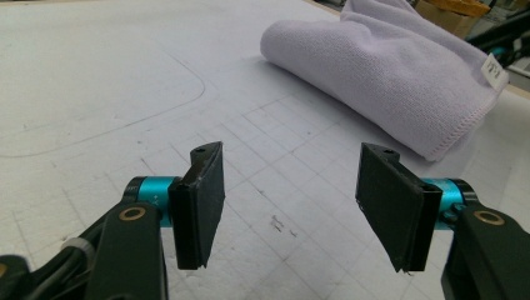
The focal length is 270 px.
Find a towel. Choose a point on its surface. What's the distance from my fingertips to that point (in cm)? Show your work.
Where the fingertips would meet: pixel (288, 167), depth: about 11.4 cm
Towel: pixel (381, 59), depth: about 20.9 cm
Forward = object depth - fingertip depth = 20.9 - 11.4 = 9.5 cm
Right of the fingertips: about 8.1 cm
Down from the fingertips: about -7.8 cm
Straight-line distance = sqrt(forward^2 + right^2 + down^2) = sqrt(9.5^2 + 8.1^2 + (-7.8)^2) = 14.7 cm
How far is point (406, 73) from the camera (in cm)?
20.3
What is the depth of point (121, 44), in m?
0.251
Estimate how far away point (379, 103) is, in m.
0.210
